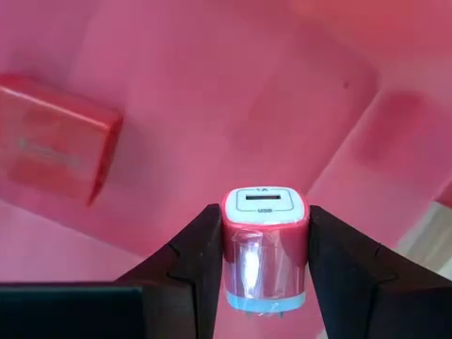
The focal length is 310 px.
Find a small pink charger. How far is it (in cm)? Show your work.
Pixel: (265, 250)
Edge pixels: (265, 186), (265, 313)
Apparent size = 313 - 186 = 127 px
Physical size ≈ 4.2 cm
Depth = focal length * physical size / apparent size = 310 * 4.2 / 127 = 10.3 cm
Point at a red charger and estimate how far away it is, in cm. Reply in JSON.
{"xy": [38, 138], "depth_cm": 13.2}
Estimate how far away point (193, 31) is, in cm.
14.7
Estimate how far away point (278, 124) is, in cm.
16.8
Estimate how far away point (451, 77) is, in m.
0.166
